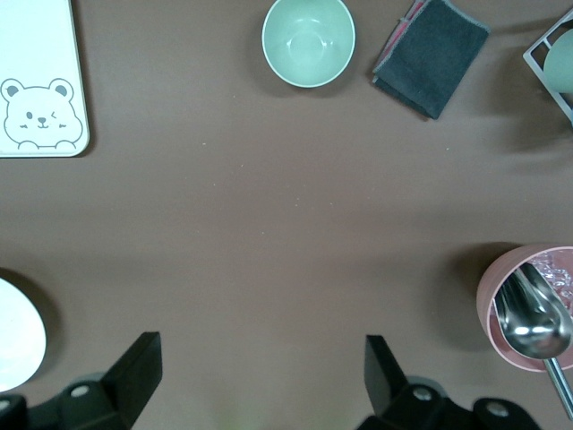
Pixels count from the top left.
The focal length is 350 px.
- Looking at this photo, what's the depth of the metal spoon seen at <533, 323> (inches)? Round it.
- Roughly 20in from the viewpoint.
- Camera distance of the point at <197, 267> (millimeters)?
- About 572mm from the camera.
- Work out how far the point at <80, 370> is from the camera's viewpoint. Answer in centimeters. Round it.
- Close to 62cm.
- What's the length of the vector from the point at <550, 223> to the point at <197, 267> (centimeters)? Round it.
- I'd say 58cm.
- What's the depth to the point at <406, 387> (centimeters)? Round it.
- About 11cm.
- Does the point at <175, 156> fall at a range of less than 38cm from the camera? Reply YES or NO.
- NO
